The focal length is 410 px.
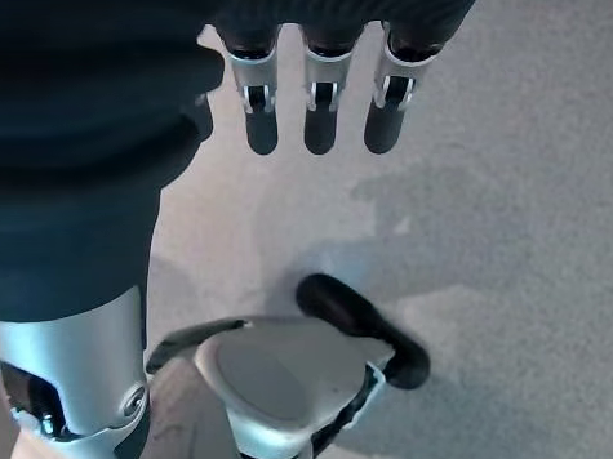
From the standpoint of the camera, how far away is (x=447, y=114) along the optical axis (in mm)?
544

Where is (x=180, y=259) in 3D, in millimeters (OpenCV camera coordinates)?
(-201, 49, 635)

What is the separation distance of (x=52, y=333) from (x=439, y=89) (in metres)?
0.554

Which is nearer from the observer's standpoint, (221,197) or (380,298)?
(380,298)

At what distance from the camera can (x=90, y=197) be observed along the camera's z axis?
0.223 ft

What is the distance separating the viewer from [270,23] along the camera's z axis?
0.309 ft

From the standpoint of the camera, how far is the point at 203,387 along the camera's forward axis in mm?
230

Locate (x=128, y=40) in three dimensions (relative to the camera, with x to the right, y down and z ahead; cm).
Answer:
(-2.6, -2.8, 5.9)

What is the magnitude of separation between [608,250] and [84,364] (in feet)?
1.835

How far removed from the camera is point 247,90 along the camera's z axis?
0.164 metres

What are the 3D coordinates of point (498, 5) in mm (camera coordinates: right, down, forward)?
(241, -282, 536)

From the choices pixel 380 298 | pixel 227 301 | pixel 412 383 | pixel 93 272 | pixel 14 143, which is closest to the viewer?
pixel 14 143

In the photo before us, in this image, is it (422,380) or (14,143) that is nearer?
(14,143)

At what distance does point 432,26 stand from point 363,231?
1.520ft

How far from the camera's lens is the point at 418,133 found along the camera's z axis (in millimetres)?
551

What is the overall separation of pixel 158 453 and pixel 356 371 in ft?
0.670

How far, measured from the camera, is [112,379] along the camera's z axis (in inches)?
4.07

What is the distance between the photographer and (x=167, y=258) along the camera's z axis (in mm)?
641

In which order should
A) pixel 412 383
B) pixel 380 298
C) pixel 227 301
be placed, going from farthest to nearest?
1. pixel 227 301
2. pixel 380 298
3. pixel 412 383

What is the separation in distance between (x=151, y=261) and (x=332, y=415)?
45.7cm

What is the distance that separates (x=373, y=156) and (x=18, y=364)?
51.7 centimetres

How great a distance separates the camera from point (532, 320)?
0.504 m
